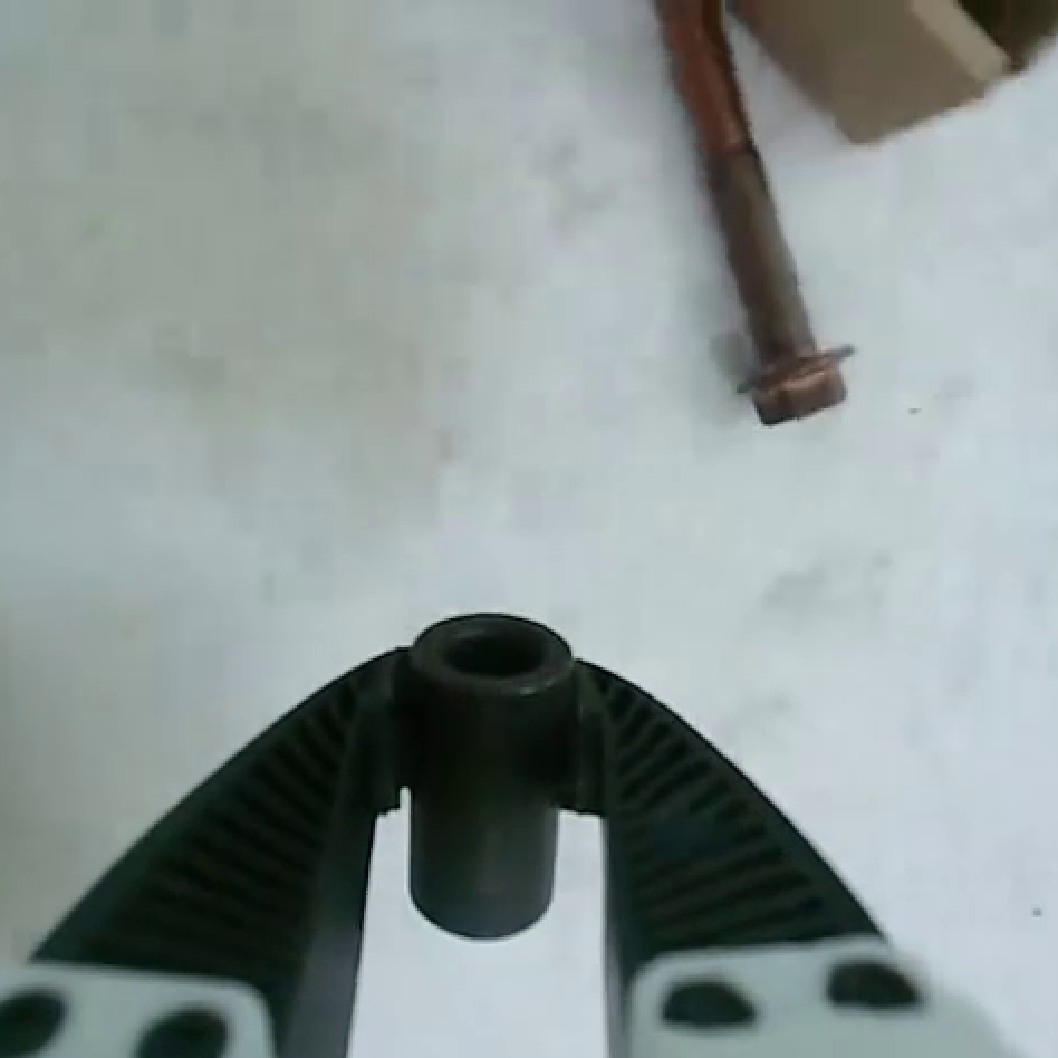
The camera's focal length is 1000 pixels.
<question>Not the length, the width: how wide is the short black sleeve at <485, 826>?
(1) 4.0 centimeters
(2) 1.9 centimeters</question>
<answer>(2) 1.9 centimeters</answer>
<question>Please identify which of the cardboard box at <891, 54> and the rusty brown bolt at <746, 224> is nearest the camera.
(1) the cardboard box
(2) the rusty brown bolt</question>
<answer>(1) the cardboard box</answer>
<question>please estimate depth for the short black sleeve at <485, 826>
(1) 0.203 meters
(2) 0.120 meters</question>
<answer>(2) 0.120 meters</answer>
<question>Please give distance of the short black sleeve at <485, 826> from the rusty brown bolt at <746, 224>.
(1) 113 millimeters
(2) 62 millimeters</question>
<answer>(1) 113 millimeters</answer>
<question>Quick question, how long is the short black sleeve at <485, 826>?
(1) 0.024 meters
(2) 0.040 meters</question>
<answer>(2) 0.040 meters</answer>
